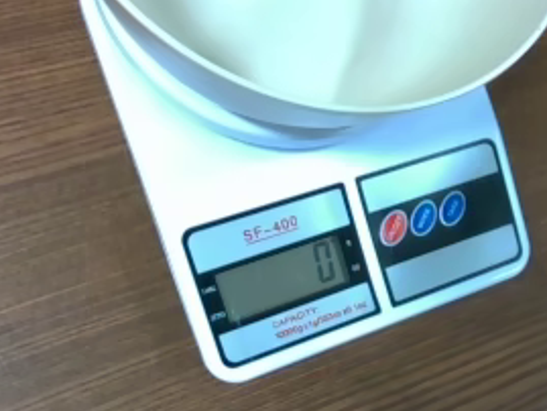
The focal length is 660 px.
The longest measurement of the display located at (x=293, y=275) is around five centimetres.
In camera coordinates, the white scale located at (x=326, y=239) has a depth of twenty-six centimetres.
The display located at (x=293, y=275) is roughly two centimetres across.
